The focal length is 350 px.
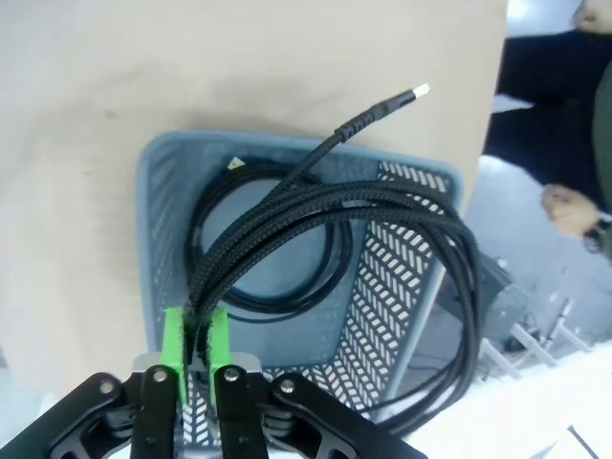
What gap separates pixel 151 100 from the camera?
27.2 centimetres

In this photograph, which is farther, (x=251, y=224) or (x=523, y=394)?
(x=523, y=394)

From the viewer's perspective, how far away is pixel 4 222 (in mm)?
273

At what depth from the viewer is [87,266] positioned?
317 mm

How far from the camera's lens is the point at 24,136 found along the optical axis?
0.25 meters

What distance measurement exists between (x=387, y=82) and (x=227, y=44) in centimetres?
15.6

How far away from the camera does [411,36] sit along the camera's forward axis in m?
0.30

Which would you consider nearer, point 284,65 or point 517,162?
point 284,65

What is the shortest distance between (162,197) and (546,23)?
1.77 m

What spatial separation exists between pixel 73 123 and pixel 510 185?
1.54m

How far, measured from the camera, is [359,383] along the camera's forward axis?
36.7 centimetres

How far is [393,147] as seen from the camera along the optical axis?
1.118ft

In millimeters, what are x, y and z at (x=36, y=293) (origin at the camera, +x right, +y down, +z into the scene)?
(-310, 65, 312)

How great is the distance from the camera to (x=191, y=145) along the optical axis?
0.980ft

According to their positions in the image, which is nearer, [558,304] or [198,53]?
[198,53]

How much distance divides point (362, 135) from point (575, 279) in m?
2.19

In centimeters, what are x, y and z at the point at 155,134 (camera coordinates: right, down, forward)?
(-13.6, -9.2, 28.5)
